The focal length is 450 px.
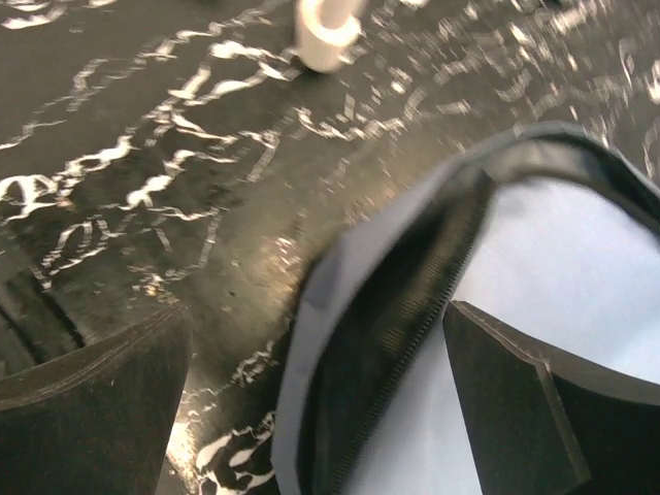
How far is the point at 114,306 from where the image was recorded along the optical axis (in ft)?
0.90

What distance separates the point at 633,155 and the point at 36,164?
46.9 cm

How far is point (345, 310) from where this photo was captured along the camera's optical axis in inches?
7.78

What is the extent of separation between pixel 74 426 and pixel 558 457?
85 millimetres

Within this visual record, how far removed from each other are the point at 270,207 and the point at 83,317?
5.36 inches

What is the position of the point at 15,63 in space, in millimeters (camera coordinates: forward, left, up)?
(285, 203, 119)

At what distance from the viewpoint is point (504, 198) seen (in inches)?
8.56

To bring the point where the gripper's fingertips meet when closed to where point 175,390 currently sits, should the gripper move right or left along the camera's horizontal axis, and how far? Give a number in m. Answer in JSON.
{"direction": "left", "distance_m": 0.042}

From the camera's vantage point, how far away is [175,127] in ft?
0.99

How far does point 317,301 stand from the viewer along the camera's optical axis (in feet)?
0.87

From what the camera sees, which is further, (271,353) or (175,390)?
(271,353)

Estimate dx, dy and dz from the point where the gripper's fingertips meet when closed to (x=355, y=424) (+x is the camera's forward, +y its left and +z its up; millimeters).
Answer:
(10, -12, -43)

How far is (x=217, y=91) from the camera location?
0.31 m

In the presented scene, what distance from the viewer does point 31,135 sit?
0.28 meters

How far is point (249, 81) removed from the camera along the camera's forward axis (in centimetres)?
32.1

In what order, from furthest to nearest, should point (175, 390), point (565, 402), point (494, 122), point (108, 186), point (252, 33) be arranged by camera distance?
point (494, 122)
point (252, 33)
point (108, 186)
point (175, 390)
point (565, 402)

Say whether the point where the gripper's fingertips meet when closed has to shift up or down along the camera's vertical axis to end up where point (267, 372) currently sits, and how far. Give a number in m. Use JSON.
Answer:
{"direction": "down", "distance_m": 0.061}

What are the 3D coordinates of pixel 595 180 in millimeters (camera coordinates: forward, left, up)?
(279, -166, 41)

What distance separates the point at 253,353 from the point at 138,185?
0.435 feet

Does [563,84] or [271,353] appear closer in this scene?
[271,353]

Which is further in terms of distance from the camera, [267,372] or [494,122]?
[494,122]

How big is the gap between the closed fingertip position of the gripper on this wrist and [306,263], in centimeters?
16.1

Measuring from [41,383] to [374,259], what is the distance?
5.66 inches

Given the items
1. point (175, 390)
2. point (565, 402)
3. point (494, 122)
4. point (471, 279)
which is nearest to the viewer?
point (565, 402)

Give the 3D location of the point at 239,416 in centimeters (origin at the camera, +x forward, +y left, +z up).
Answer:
(28.1, 5.7, -10.7)

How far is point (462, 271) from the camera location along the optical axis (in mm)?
170

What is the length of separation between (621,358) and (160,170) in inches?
11.74
